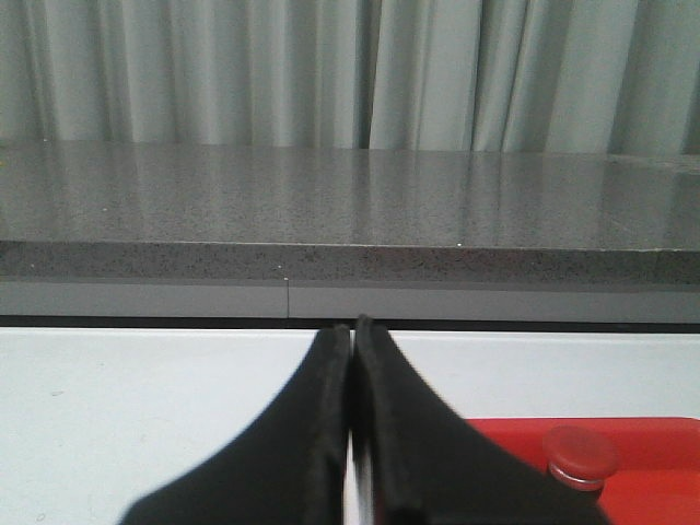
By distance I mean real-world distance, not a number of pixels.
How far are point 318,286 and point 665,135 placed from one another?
806mm

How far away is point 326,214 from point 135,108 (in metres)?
0.594

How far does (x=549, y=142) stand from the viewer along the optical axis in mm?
1063

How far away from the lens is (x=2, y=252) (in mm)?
540

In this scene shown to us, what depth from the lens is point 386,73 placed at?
0.982 metres

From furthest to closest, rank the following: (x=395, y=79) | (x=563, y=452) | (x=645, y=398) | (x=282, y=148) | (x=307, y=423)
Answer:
1. (x=282, y=148)
2. (x=395, y=79)
3. (x=645, y=398)
4. (x=563, y=452)
5. (x=307, y=423)

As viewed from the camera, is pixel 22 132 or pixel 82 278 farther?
pixel 22 132

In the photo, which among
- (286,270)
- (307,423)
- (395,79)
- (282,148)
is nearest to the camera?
(307,423)

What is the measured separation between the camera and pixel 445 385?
48.3 cm

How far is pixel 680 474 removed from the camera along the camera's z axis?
378 millimetres

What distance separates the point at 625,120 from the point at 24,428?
3.467 ft

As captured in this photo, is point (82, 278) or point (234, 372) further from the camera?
point (82, 278)

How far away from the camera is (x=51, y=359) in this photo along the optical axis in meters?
0.510

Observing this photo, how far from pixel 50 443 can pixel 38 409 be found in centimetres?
5.1

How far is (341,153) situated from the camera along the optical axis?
103.5 cm

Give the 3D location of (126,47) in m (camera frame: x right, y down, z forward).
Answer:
(-0.413, -0.351, 0.995)

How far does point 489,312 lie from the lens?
0.583 metres

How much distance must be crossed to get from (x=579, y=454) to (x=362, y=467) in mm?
243

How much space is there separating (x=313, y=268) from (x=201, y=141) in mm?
624

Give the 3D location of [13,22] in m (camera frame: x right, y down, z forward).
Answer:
(-0.618, -0.395, 0.988)

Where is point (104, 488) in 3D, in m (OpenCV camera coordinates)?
(-0.165, 0.168, 0.363)

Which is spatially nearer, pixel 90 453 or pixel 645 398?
pixel 90 453

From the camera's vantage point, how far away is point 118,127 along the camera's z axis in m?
1.091
